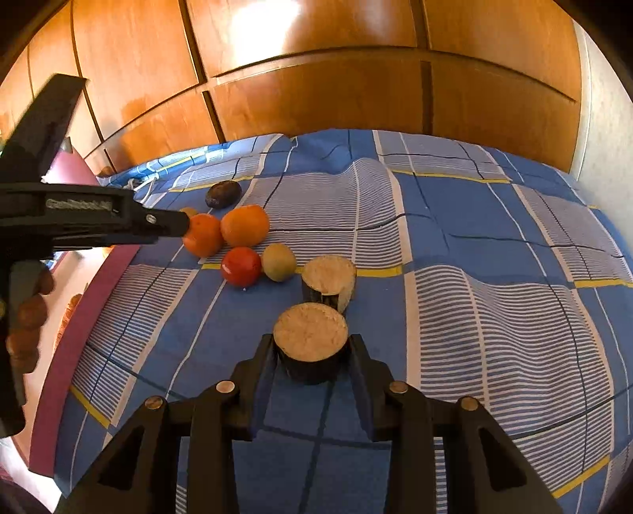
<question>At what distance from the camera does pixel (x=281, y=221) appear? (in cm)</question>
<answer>~22.2 cm</answer>
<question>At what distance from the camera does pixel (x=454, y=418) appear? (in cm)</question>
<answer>~6.1 cm</answer>
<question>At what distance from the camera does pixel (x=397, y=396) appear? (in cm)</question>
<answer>~7.0 cm</answer>
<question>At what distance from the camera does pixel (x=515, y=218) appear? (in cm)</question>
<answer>~17.6 cm</answer>
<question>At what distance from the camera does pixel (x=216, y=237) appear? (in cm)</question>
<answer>~19.4 cm</answer>
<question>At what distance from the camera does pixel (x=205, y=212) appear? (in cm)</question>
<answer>~26.8 cm</answer>
